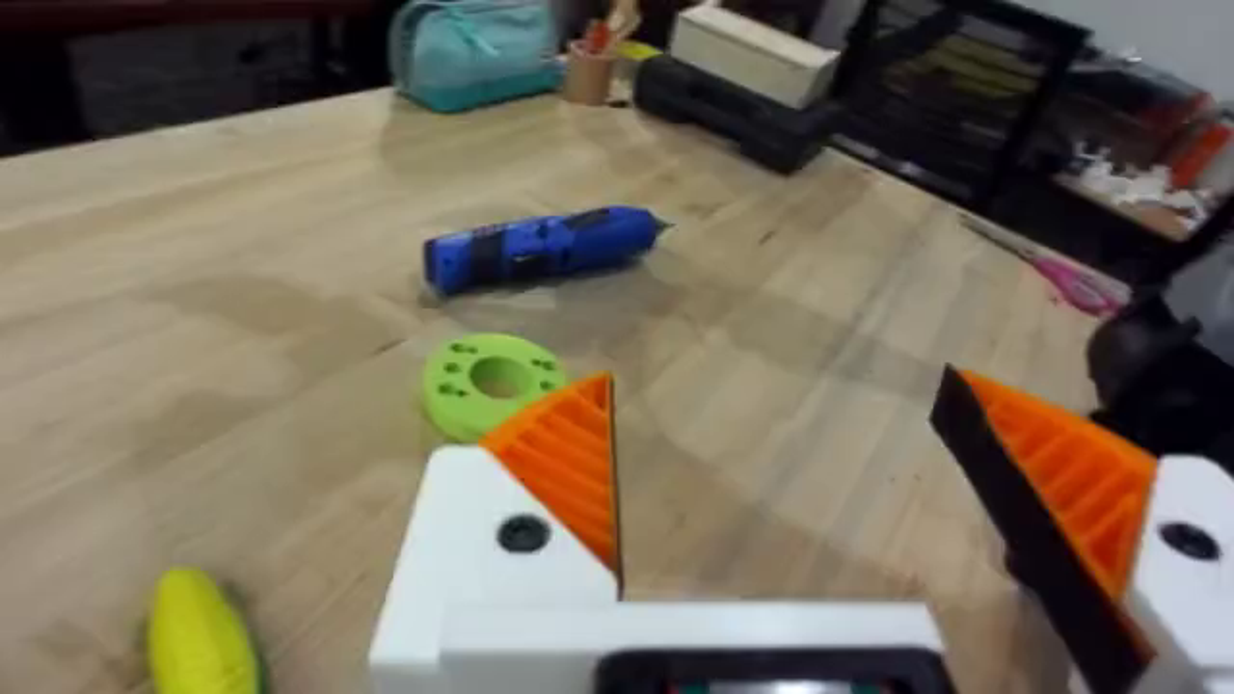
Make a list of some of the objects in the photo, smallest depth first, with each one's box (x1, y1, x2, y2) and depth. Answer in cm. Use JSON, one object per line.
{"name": "yellow plastic corn", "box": [147, 567, 262, 694], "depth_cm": 26.2}
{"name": "green ring", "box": [422, 334, 567, 443], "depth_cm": 43.7}
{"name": "blue electric screwdriver", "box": [424, 206, 667, 295], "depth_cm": 52.1}
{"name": "teal pouch", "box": [389, 0, 561, 112], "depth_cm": 73.0}
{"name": "pink scissors", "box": [962, 216, 1124, 316], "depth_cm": 79.4}
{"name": "black tool case", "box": [634, 54, 837, 174], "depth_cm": 83.3}
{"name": "brown cup", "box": [561, 40, 615, 106], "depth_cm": 85.2}
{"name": "beige box", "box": [669, 6, 839, 108], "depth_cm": 86.1}

